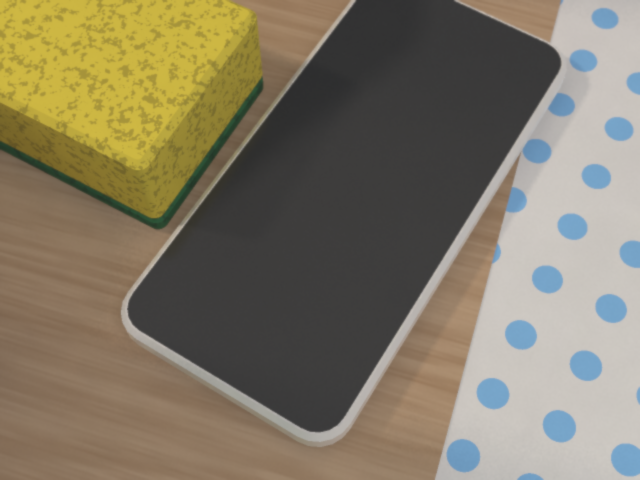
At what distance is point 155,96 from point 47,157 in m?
0.04

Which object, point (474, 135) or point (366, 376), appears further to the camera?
point (474, 135)

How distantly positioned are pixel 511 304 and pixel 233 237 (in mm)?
81

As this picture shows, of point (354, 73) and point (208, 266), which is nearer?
point (208, 266)

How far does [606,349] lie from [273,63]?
0.14 m

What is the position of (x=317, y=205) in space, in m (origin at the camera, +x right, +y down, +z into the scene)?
(-0.001, -0.010, 0.289)

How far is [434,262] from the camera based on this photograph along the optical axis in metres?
0.28

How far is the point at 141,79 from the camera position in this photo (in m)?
0.28

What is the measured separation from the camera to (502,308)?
0.931 feet

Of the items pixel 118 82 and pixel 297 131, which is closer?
pixel 118 82

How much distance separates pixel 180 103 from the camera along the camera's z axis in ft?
0.89

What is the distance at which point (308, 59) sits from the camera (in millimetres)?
314

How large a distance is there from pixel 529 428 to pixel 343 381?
5.2cm

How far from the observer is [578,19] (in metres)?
0.33

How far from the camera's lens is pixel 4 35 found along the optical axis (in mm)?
282

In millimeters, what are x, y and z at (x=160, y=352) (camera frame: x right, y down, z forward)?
(-43, 30, 271)

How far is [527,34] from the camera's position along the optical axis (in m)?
0.32

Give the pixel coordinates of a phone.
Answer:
[344,211]
